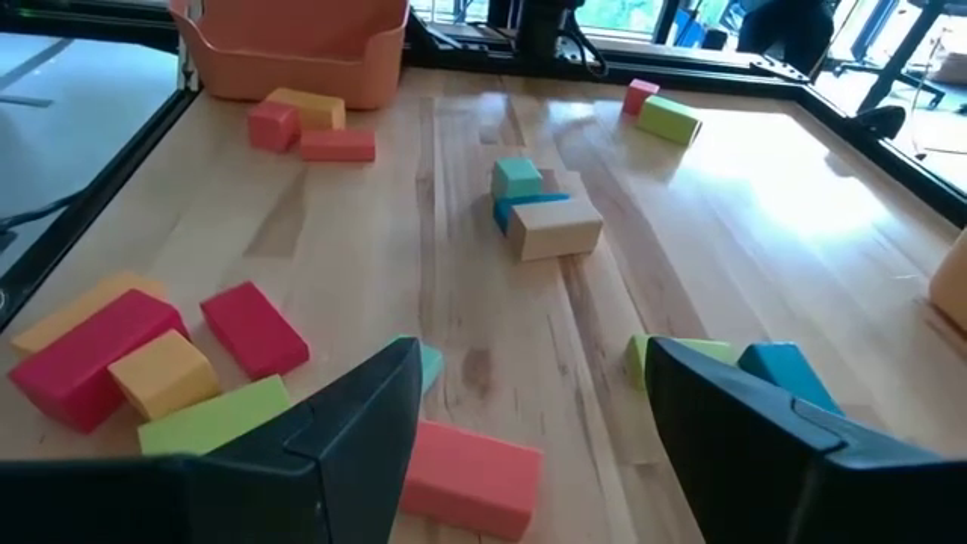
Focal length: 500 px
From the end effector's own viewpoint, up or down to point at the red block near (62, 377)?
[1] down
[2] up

1

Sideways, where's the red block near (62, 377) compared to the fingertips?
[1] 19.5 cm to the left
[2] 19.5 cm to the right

1

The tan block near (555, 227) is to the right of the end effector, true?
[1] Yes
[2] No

1

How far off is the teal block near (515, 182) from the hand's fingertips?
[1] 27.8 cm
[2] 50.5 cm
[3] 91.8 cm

1

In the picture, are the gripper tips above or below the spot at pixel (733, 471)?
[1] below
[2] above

2

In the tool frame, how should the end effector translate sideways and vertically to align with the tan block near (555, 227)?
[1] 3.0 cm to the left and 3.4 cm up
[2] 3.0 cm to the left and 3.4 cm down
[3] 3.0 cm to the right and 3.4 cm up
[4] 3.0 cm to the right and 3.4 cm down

4

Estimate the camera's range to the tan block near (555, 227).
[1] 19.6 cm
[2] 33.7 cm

2

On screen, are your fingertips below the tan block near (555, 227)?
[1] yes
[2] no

1

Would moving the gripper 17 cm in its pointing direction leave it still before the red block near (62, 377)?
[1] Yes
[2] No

2

